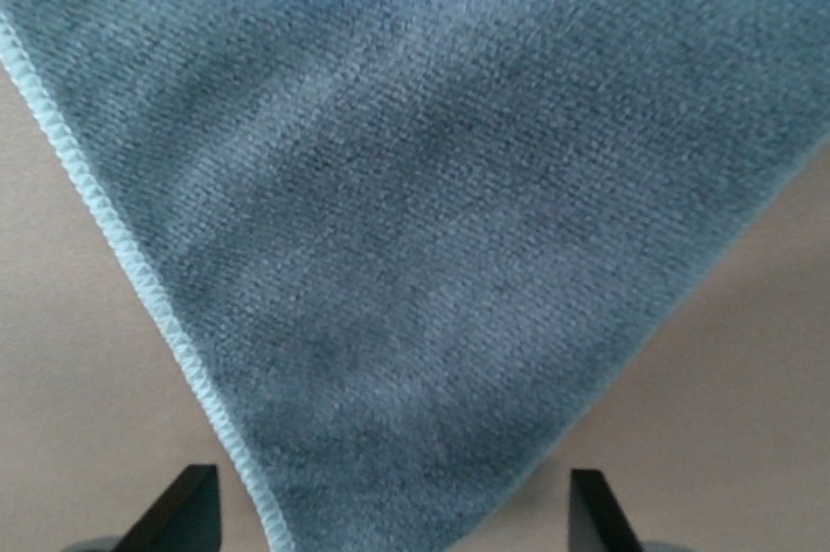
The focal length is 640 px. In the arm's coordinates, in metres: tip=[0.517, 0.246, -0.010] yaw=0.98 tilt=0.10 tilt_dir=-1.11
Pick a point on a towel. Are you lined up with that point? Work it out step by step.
Towel: pixel (408, 129)
Going straight down, the gripper lands at: (400, 486)
Gap right in the picture ≈ 0.005 m
Gap up in the picture ≈ 0.090 m
Picture right, in the arm's axes = (cos(yaw), sin(yaw)) = (cos(0.98), sin(0.98)) = (0.557, 0.830)
Picture up, in the arm's axes = (-sin(yaw), cos(yaw)) = (-0.830, 0.557)
Move = gap right · picture right + gap up · picture up = 0.005 · (0.557, 0.830) + 0.090 · (-0.830, 0.557) = (-0.072, 0.054) m
New position = tip + move = (0.517, 0.246) + (-0.072, 0.054) = (0.445, 0.300) m
Length of the move = √((-0.072)² + 0.054²) = 0.090 m
Lined up (within 0.02 m)? 0.090 ≥ 0.02, so no
